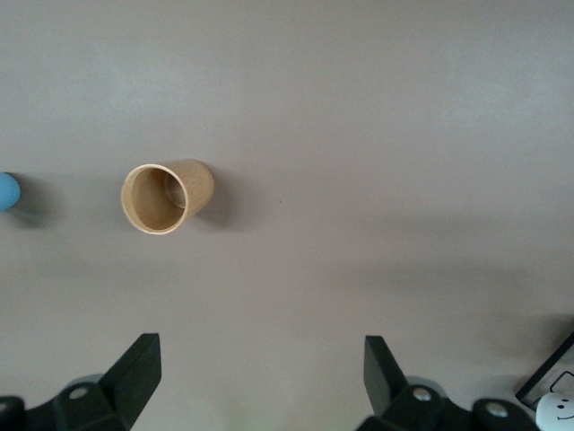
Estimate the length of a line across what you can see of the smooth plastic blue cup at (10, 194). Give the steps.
Actual span ≈ 4.7 cm
Edge pixels: (10, 175), (10, 206)
Span in pixels = 206 - 175 = 31 px
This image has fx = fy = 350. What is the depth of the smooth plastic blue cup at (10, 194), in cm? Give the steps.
Depth = focal length · actual span / span in pixels = 350 · 4.7 / 31 = 53.1 cm
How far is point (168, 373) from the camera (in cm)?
59.4
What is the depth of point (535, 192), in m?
0.508
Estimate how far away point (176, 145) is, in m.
0.508
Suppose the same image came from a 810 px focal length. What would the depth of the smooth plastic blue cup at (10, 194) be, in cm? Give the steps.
Depth = focal length · actual span / span in pixels = 810 · 4.7 / 31 = 122.8 cm
